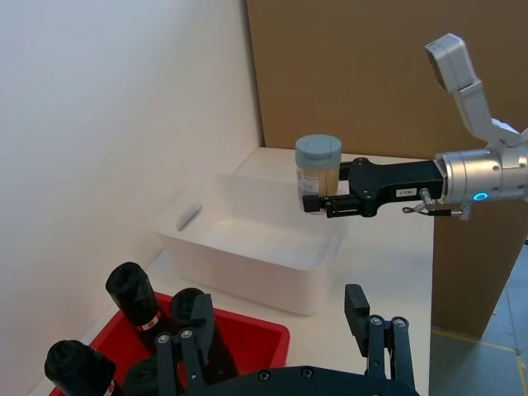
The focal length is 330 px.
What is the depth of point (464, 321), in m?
1.07
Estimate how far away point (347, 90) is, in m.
0.84
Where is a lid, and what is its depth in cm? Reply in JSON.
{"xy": [318, 152], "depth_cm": 34.7}
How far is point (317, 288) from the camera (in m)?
0.45
